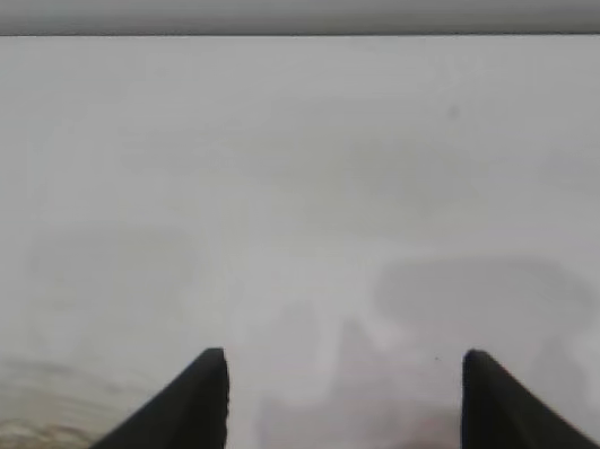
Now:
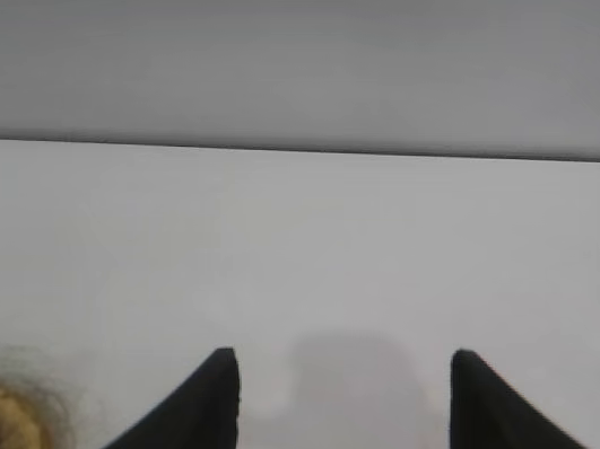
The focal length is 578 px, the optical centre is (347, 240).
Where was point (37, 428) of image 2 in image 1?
out of view
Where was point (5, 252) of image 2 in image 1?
[114, 247]
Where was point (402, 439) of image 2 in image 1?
out of view
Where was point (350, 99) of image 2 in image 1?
out of view
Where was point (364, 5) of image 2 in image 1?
out of view
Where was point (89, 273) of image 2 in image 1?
[231, 288]
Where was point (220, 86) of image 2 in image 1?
out of view
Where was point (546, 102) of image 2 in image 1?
out of view
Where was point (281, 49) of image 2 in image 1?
out of view
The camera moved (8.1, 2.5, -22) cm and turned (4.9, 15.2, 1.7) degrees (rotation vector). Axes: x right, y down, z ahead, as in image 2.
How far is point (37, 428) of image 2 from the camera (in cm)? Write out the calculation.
Match in image 1: out of view, so can't triangulate
Depth by eye ≈ 43.1 cm
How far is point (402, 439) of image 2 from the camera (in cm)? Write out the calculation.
Match in image 1: out of view, so can't triangulate
Depth by eye ≈ 45.1 cm
